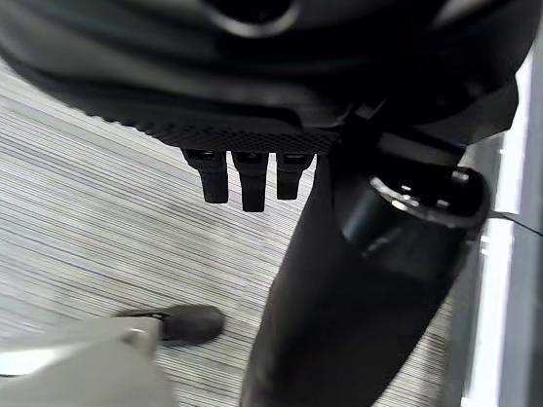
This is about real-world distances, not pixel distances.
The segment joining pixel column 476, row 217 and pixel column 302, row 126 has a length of 4 cm.
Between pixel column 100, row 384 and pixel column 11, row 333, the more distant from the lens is pixel column 11, row 333.
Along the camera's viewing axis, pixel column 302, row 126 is 7 cm out.
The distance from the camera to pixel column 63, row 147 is 53 cm.
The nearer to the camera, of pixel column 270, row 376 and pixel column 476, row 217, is pixel column 476, row 217.
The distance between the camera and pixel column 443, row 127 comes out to 6 cm.
